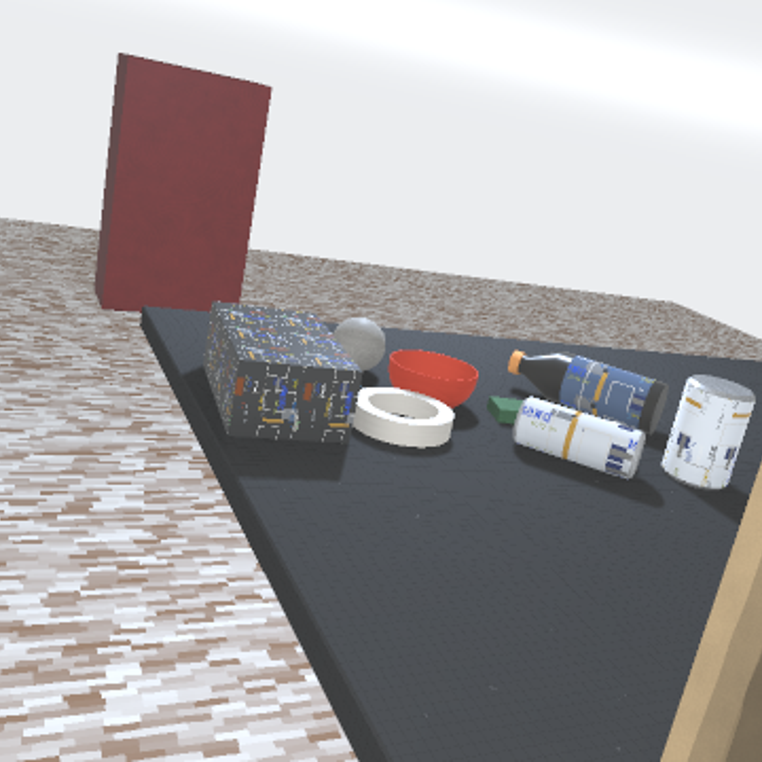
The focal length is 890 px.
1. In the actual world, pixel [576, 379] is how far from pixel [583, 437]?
approx. 19.5 cm
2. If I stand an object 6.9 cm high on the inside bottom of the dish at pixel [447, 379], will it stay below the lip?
no
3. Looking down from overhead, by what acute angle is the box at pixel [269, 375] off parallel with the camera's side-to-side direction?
approx. 73 degrees
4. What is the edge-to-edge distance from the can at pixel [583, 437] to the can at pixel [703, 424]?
approx. 3.9 cm
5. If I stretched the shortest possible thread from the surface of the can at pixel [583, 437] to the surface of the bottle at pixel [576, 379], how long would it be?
approx. 12.5 cm
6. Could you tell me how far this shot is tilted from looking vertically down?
approx. 73 degrees
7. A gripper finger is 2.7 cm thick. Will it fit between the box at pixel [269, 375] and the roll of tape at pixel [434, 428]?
no
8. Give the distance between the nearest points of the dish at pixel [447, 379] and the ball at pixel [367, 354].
approx. 2.6 cm
